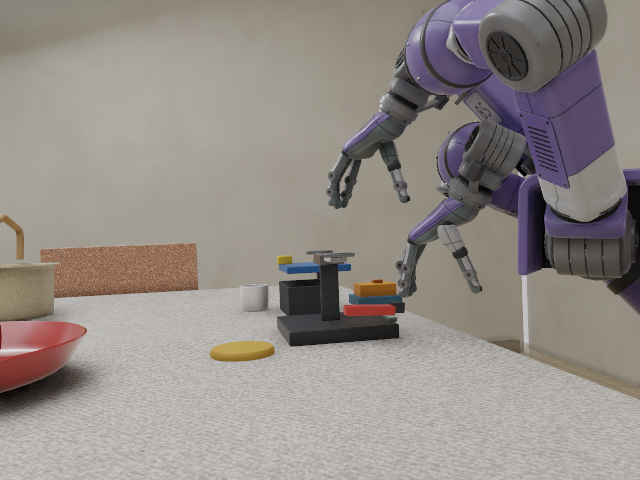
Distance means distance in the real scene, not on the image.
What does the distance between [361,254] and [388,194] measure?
1.458ft

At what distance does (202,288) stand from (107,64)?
1.480m

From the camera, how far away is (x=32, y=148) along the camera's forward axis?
3152mm

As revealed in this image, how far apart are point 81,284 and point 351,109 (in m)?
2.342

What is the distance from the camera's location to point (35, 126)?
3.155 meters

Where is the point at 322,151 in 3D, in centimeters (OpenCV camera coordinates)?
(1.6, -58.1, 349.5)

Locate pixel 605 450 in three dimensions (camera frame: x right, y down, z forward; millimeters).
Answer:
(208, 153, 388)

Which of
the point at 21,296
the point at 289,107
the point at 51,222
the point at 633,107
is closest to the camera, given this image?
the point at 21,296

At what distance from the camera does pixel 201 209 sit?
334.5 cm

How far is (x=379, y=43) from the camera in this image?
3567 mm

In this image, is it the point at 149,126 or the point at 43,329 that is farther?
the point at 149,126

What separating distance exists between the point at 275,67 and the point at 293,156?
58.1cm

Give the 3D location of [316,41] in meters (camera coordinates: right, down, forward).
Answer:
(-0.023, -1.298, 3.483)

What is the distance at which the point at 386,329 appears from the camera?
2.669ft

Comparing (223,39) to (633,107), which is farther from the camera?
(223,39)

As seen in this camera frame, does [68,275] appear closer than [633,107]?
Yes

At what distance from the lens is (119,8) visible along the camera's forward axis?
324.3 cm

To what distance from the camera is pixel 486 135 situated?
742 millimetres

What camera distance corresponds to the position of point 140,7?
3267 mm

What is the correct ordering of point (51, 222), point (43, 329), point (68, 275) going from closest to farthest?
point (43, 329) → point (68, 275) → point (51, 222)

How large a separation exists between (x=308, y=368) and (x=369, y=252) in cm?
292.6

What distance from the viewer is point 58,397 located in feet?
1.882

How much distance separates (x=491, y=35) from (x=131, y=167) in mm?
3041
